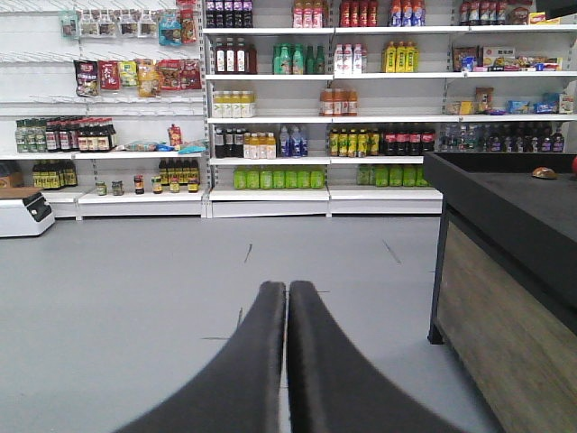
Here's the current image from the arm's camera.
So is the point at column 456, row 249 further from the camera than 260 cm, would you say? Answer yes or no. No
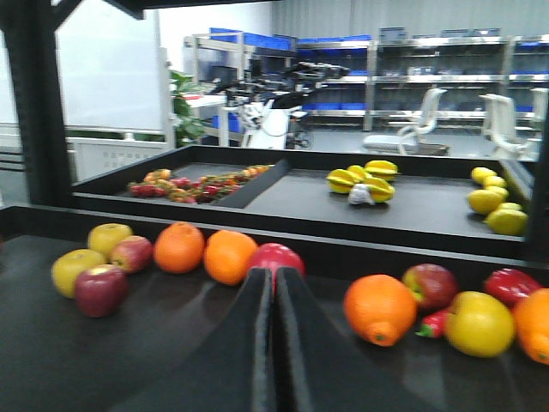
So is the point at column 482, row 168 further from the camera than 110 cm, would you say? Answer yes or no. Yes
